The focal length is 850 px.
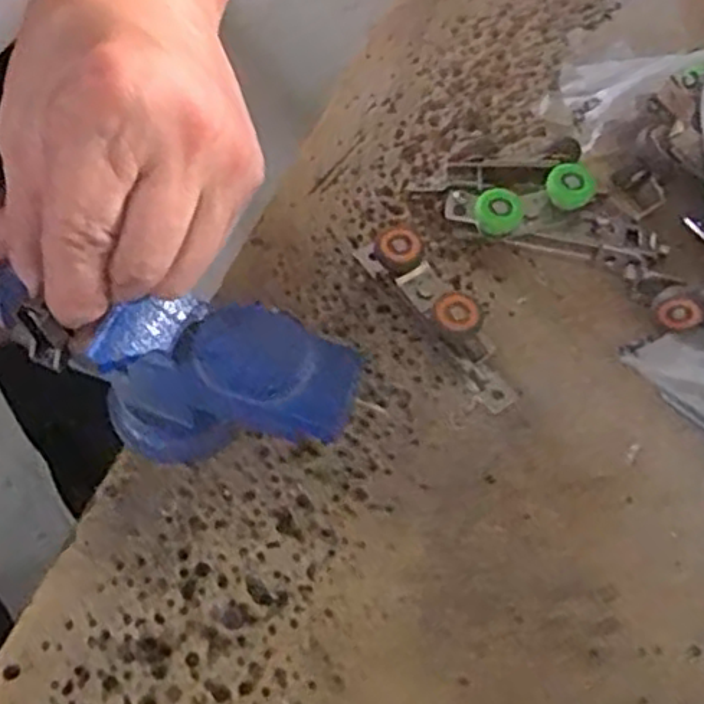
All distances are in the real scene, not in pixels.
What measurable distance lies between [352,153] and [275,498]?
0.189 meters

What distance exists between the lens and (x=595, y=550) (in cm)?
35.4

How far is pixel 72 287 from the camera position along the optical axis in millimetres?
258

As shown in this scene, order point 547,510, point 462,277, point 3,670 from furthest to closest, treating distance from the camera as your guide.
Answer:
point 462,277, point 547,510, point 3,670

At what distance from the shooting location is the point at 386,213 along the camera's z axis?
428 mm

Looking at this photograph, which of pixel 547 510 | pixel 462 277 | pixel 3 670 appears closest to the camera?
pixel 3 670

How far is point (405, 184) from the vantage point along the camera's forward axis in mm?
436

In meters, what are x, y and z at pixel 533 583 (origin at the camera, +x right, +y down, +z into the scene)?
(0.071, 0.090, 0.347)

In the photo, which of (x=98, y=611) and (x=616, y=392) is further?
(x=616, y=392)

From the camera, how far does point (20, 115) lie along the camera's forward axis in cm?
26.1

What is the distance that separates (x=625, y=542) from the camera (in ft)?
1.168

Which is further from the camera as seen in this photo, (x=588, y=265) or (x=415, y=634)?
(x=588, y=265)

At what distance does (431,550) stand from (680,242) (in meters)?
0.198

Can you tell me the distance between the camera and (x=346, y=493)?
36.1 cm

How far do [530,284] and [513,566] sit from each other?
0.445ft

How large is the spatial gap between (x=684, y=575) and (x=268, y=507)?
167mm

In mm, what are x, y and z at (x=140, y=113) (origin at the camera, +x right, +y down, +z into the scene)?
(-59, -66, 231)

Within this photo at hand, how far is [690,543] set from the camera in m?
0.356

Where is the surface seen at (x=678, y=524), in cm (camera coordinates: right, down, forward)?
(13.2, 6.9, 35.9)

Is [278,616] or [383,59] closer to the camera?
[278,616]

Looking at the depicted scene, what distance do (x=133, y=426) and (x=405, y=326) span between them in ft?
0.427

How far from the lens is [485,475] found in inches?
14.44

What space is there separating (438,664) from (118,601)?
0.404 ft
